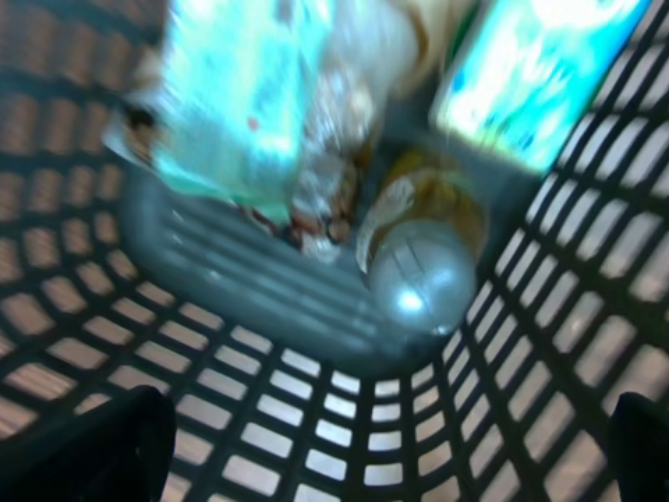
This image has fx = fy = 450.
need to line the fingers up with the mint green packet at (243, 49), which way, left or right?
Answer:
left
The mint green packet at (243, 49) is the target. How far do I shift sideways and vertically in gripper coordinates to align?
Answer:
66 millimetres to the left, 65 millimetres up
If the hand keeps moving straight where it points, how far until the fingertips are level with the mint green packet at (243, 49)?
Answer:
158 millimetres
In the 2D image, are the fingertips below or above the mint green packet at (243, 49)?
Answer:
below
